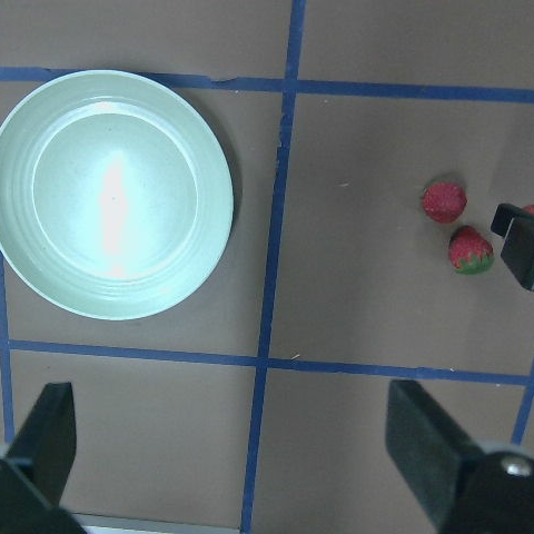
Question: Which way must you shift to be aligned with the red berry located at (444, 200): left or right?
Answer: right

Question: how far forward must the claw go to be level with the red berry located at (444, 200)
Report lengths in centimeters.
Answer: 25.1 centimeters

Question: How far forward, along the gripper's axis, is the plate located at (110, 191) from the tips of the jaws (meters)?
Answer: 0.283 meters

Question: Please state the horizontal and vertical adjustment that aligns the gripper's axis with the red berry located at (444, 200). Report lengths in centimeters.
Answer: right 17.3 centimeters, up 3.8 centimeters

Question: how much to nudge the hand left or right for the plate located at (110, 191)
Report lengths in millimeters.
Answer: left 86 millimeters

